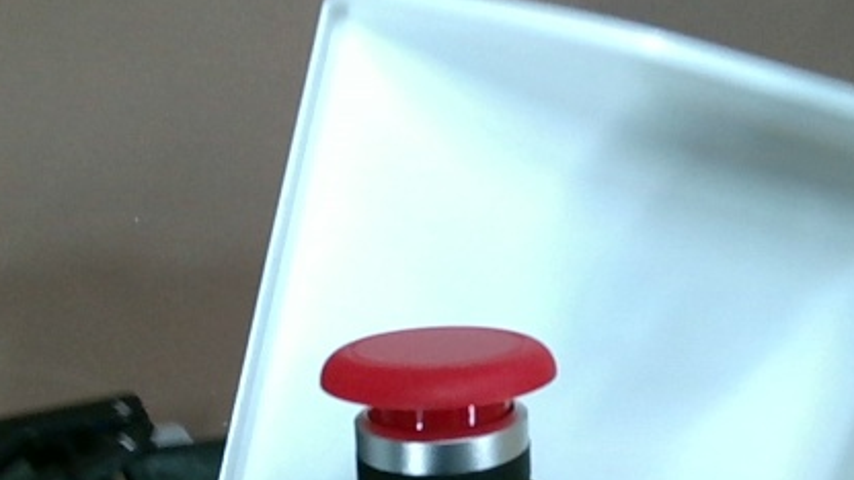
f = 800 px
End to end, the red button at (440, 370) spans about 0.04 metres.
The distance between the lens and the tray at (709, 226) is 0.23 metres.
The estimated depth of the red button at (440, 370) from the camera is 0.13 metres.
